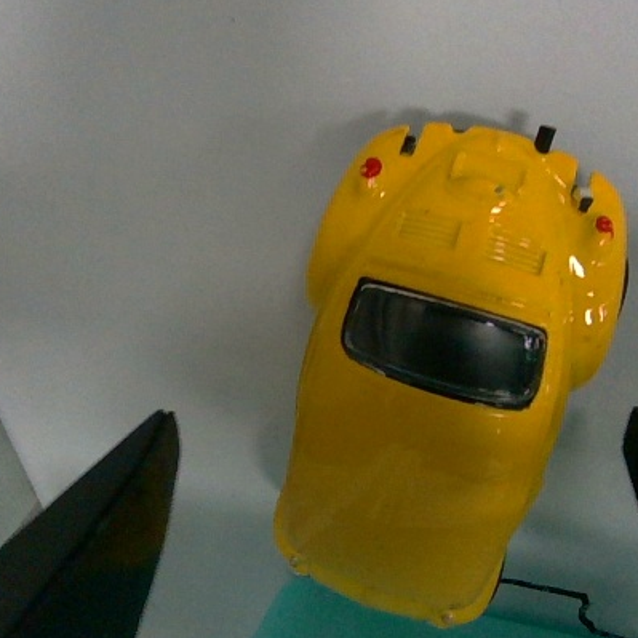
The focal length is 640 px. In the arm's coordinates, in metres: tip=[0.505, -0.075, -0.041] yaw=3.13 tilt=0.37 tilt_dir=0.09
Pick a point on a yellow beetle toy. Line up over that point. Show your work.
Yellow beetle toy: pixel (446, 386)
Where the gripper would land: (389, 415)
Offset right in the image ~ 0.010 m
Offset up in the image ~ 0.016 m
Image right, in the arm's axes = (cos(yaw), sin(yaw)) = (cos(3.13), sin(3.13)) = (-1.000, 0.012)
Image up, in the arm's axes = (-sin(yaw), cos(yaw)) = (-0.012, -1.000)
Move = offset right * image right + offset up * image up = 0.010 * (-1.000, 0.012) + 0.016 * (-0.012, -1.000) = (-0.010, -0.016) m
New position = tip + move = (0.505, -0.075) + (-0.010, -0.016) = (0.495, -0.091) m
Length of the move = sqrt((-0.010)**2 + (-0.016)**2) = 0.019 m
Lined up to begin with (within 0.02 m)? 0.019 < 0.02, so yes
